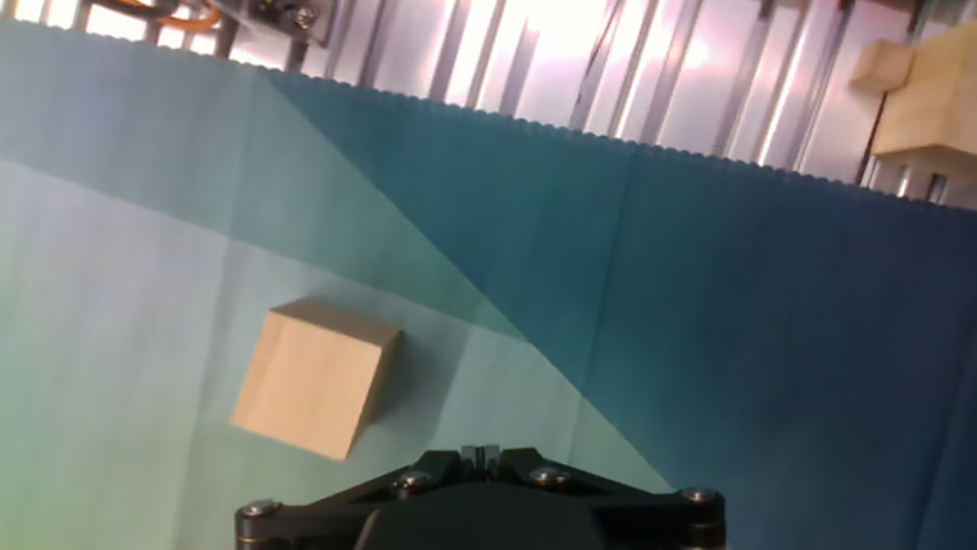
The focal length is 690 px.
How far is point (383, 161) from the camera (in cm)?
38.7
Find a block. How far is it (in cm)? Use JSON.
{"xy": [324, 349], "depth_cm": 33.7}
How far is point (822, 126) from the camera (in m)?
0.384
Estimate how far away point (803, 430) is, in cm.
39.7
